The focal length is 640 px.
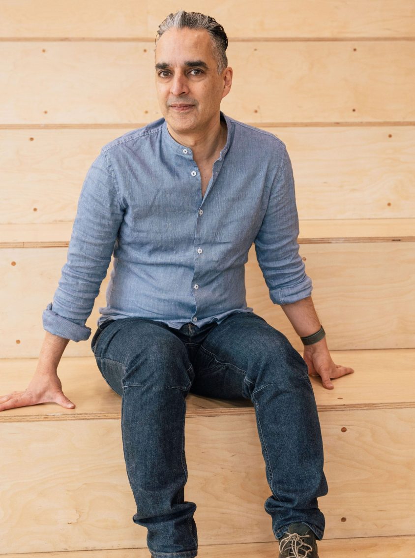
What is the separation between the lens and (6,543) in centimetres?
104

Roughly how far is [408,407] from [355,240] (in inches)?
15.4

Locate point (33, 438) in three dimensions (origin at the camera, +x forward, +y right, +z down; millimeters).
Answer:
(1021, -280, 255)

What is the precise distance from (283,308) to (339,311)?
8.2 inches

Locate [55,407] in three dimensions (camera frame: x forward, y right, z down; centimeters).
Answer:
(104, -25, 21)

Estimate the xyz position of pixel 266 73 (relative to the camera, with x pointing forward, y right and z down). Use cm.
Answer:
(171, 16, -55)

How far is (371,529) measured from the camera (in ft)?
3.57

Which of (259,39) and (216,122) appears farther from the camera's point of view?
(259,39)

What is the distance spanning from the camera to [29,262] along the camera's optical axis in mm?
1274

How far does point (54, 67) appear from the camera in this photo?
169cm

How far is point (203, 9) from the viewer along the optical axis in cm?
177

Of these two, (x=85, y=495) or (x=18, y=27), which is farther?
(x=18, y=27)

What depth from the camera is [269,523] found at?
3.52 ft

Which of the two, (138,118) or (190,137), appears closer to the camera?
(190,137)

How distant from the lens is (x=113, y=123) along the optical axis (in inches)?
62.7

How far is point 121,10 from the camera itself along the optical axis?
1779 mm

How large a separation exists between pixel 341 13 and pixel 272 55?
25 centimetres

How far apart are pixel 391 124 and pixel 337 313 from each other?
57cm

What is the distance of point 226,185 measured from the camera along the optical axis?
111cm

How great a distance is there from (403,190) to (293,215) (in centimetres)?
53

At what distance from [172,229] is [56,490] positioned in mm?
471
